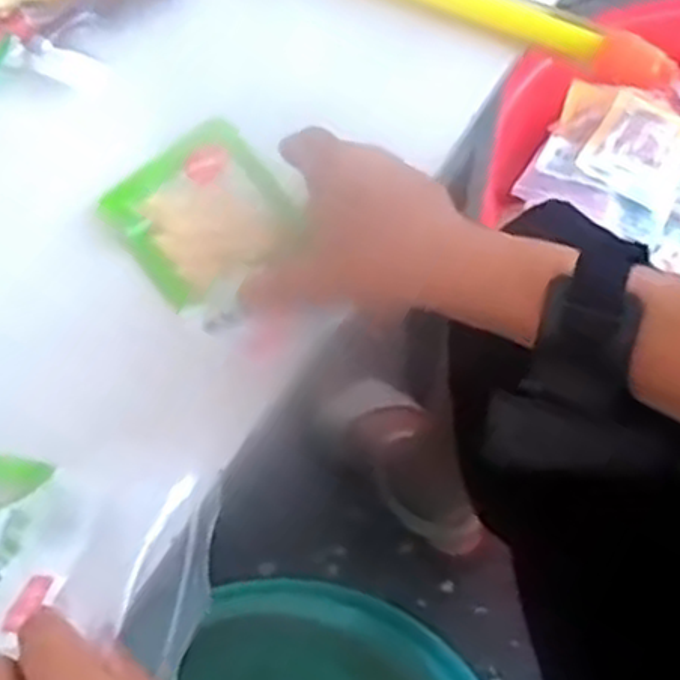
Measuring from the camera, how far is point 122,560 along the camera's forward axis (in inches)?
15.95

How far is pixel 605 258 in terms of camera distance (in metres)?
0.529

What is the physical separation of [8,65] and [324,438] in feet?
1.528

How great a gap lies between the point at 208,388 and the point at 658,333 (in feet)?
0.649

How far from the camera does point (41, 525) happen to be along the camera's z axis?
42.3 cm

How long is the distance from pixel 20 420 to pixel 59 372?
30 mm

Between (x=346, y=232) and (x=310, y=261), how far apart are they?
0.021 m

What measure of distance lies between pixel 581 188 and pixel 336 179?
526 millimetres

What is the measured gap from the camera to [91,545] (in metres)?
0.413

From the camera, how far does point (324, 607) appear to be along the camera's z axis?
0.807m

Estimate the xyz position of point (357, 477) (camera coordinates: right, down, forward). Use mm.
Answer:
(16, 125, 941)

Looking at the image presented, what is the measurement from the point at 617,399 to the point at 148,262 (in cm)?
23.6

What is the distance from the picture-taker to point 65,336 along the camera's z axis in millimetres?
487

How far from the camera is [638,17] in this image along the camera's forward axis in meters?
1.075

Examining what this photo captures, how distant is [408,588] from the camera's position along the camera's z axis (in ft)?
3.008

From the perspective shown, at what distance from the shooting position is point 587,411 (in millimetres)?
413

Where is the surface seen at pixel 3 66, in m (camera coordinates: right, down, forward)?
(-0.206, -0.167, 0.601)

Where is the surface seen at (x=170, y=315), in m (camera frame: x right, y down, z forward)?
(-0.082, -0.013, 0.489)
